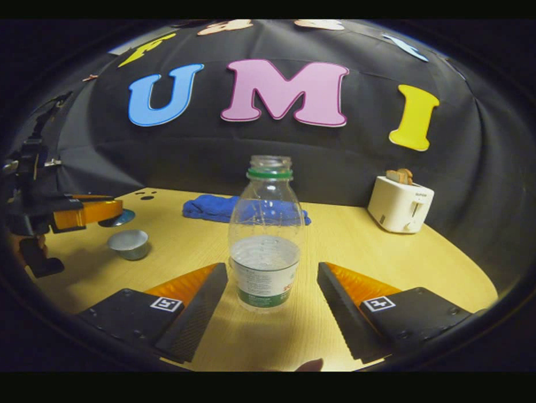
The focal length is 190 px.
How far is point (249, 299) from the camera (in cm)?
19.3
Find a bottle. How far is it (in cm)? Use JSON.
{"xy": [268, 219], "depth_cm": 15.3}
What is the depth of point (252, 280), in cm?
17.2
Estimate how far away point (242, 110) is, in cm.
55.7
